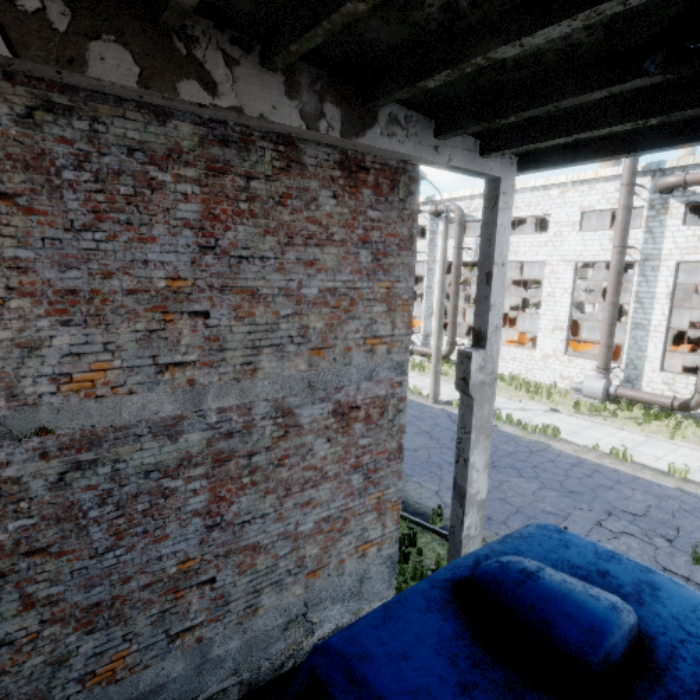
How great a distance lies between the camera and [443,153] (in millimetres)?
6117

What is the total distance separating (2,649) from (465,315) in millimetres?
45323

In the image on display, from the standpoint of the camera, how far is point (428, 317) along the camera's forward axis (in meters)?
32.4

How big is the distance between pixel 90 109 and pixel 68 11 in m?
0.92

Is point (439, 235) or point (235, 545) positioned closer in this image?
point (235, 545)

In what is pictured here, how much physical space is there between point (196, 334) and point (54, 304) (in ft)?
4.70

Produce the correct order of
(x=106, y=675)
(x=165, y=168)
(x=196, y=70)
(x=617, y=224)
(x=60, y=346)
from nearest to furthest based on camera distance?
(x=196, y=70) → (x=60, y=346) → (x=165, y=168) → (x=106, y=675) → (x=617, y=224)

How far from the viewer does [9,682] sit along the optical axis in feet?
14.8

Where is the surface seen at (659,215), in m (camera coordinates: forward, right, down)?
(20.96, 14.21, -6.20)

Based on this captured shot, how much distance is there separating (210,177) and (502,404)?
19.2 metres

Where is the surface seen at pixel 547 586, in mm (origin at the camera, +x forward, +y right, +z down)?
(3102, 1351, 1622)

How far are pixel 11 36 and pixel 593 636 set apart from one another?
222 inches

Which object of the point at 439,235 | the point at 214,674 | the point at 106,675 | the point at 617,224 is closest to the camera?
the point at 106,675

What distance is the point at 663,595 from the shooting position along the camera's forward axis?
137 inches

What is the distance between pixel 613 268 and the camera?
2147cm

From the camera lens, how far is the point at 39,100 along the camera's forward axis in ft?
12.9

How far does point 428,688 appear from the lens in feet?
8.56

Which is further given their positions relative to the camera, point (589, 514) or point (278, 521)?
point (589, 514)

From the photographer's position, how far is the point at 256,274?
5.50 m

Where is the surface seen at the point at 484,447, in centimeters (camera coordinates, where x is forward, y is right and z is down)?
(788, 233, 171)

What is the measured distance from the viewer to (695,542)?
1073cm

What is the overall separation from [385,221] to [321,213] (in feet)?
3.80

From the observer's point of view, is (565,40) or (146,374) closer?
(565,40)
